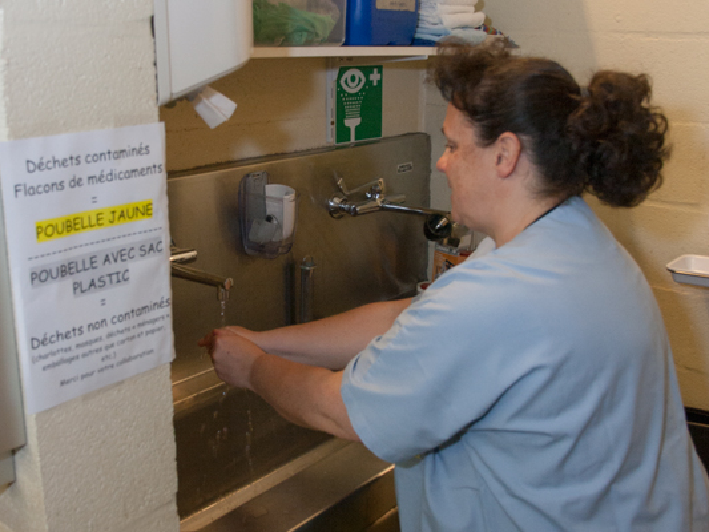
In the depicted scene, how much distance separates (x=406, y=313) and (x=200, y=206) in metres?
0.60

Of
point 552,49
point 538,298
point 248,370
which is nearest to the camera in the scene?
point 538,298

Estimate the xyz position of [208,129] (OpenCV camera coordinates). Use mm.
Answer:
(-299, -279, 1425)

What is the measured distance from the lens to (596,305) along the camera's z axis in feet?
2.94

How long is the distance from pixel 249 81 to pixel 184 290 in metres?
0.47

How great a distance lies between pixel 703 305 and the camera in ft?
5.50

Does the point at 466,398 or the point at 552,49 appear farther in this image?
the point at 552,49

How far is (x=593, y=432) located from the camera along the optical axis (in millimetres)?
924

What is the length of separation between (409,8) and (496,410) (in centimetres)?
100

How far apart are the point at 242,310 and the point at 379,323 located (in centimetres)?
34

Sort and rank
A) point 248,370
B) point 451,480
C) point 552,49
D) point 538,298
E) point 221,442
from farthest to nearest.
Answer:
point 552,49, point 221,442, point 248,370, point 451,480, point 538,298

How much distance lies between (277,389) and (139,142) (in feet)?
1.64

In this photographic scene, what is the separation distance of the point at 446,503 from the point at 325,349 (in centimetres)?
43

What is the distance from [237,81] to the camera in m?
1.47

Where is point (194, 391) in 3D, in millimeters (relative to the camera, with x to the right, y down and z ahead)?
(-339, 267, 1481)

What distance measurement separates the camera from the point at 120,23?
0.72 m

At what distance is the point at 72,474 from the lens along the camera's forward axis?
0.77m

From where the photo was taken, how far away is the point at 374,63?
1.78m

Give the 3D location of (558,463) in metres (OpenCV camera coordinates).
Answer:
(0.27, 0.26, 0.92)

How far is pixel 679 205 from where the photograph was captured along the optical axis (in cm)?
167

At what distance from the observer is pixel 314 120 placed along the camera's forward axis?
1.68m

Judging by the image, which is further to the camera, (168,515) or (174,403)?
(174,403)
